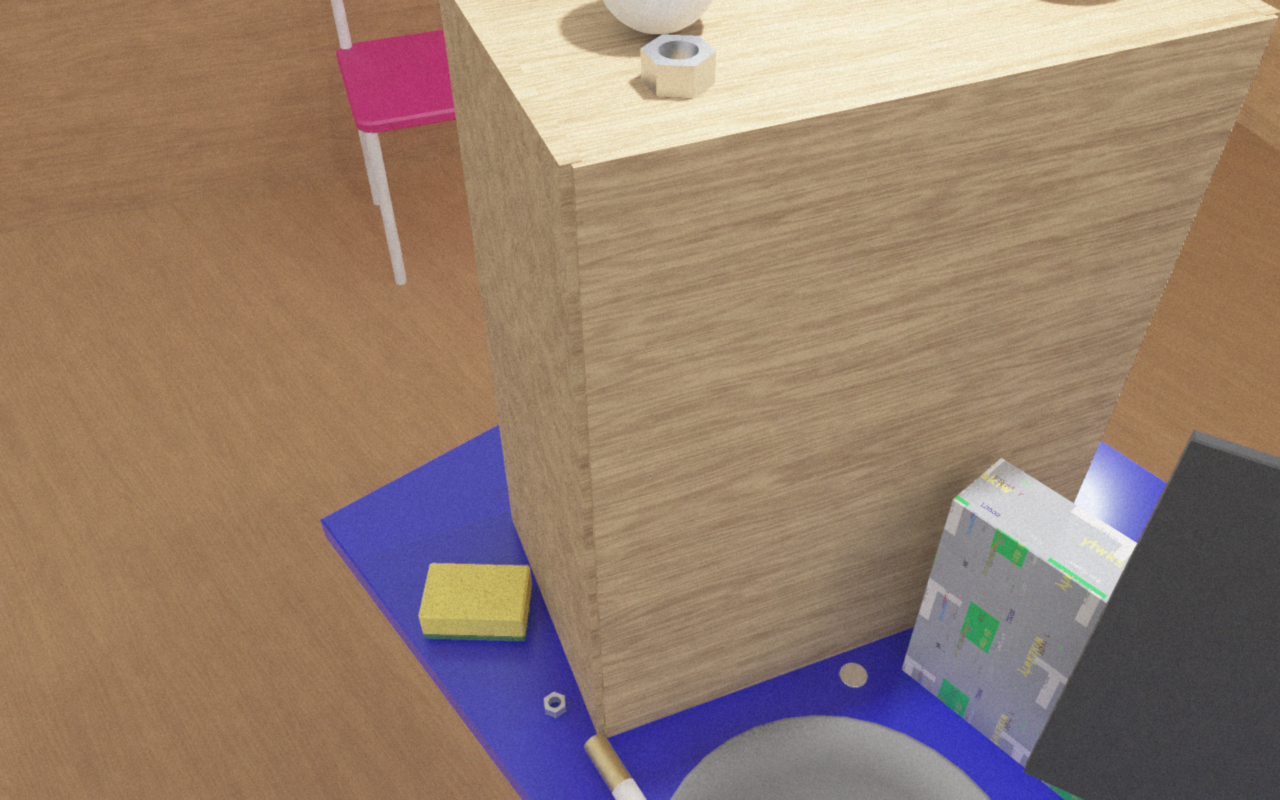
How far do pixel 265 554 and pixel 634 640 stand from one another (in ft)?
5.075

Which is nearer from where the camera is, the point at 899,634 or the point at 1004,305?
the point at 1004,305

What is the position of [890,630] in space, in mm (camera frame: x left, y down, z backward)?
(-208, 192, -891)

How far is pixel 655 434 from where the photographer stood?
617 mm

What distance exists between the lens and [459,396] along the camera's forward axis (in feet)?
7.967

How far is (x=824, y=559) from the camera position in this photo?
777mm

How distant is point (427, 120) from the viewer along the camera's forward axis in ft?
8.012

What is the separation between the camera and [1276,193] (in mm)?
2996

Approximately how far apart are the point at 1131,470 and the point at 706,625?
50.2 centimetres

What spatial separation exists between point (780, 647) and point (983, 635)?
15.5 cm

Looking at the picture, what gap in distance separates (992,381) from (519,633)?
1.410ft

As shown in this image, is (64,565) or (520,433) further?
(64,565)

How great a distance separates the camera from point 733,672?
0.838m

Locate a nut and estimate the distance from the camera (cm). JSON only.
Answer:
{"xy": [678, 66], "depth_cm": 51.1}

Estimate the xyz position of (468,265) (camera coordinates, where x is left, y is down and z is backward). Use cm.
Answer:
(44.6, -34.9, -278.2)

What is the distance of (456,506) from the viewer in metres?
1.002

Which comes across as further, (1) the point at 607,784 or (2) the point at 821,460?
(1) the point at 607,784

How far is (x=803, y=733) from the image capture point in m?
0.811
